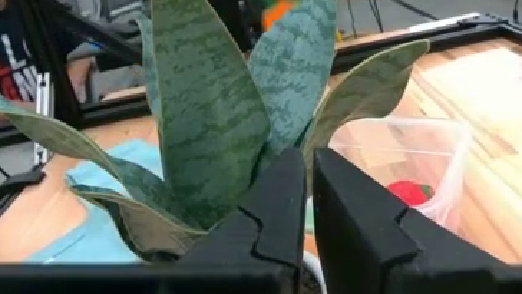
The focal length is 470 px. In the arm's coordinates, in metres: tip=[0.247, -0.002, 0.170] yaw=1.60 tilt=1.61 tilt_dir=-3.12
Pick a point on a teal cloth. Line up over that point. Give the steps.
Teal cloth: at (92, 245)
Going straight down, the gripper lands: below the picture
Gap right in the picture ≈ -0.220 m
Gap up in the picture ≈ 0.274 m
Picture right, in the arm's axes = (cos(yaw), sin(yaw)) = (cos(1.60), sin(1.60)) = (-0.029, 1.000)
Picture up, in the arm's axes = (-sin(yaw), cos(yaw)) = (-1.000, -0.029)
Move = gap right × picture right + gap up × picture up = -0.220 × (-0.029, 1.000) + 0.274 × (-1.000, -0.029) = (-0.268, -0.228) m
Target = tip + move = (0.247, -0.002) + (-0.268, -0.228) = (-0.021, -0.230) m
Distance to move = √((-0.268)² + (-0.228)²) = 0.352 m
Lined up before moving (within 0.02 m)? 0.352 ≥ 0.02, so no
